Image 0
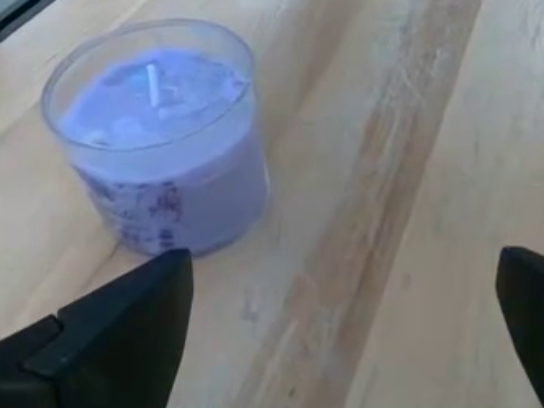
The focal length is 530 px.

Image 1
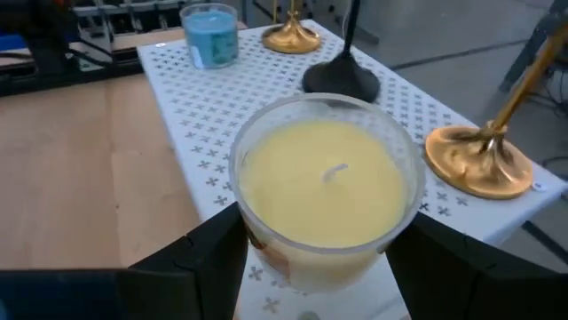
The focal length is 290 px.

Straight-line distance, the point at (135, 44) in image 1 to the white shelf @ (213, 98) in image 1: 497 mm.
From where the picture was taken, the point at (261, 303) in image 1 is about 125 mm away.
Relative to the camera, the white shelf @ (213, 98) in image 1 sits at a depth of 238 mm.
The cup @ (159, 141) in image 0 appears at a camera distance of 121 mm.
